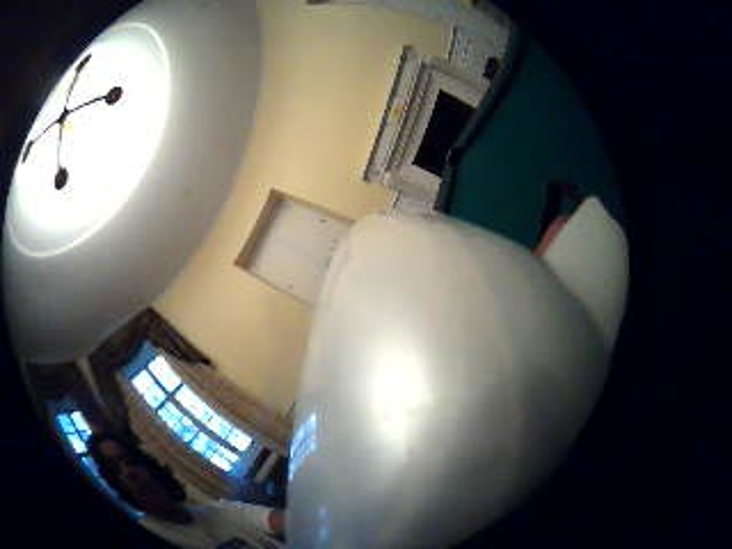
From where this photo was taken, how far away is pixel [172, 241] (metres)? Close to 2.54 m.
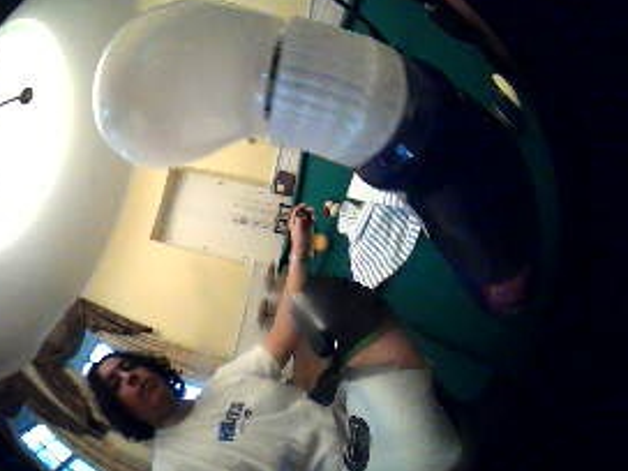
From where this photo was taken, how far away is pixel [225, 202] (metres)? Close to 3.08 m.
